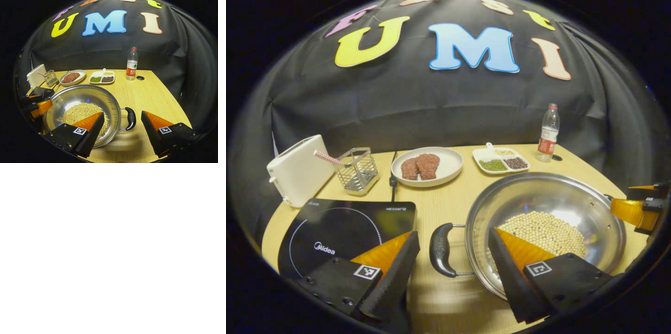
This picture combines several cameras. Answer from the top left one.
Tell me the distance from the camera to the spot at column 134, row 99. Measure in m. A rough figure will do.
0.29 m
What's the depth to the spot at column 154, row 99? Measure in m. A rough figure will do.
0.27 m
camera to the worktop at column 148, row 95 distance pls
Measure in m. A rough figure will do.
0.30 m
